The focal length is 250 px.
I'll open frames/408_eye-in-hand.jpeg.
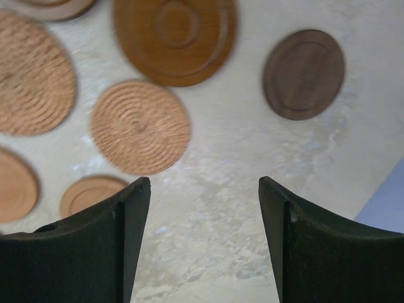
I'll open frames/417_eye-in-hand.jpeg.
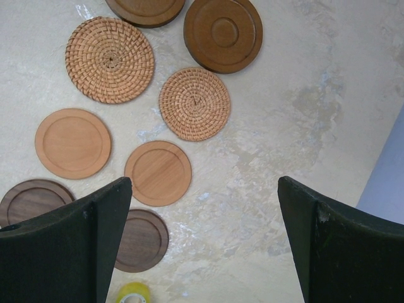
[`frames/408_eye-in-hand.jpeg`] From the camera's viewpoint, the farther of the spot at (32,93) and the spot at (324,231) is the spot at (32,93).
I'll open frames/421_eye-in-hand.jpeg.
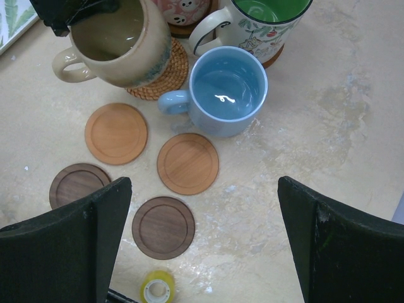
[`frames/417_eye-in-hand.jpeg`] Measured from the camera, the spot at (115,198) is 4.9 inches away.
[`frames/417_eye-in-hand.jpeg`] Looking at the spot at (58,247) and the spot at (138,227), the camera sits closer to the spot at (58,247).
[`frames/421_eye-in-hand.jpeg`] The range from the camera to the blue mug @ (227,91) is 14.5 inches.
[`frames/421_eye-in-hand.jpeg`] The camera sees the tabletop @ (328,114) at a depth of 15.2 inches.
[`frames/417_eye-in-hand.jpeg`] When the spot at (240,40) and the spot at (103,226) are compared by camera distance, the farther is the spot at (240,40).
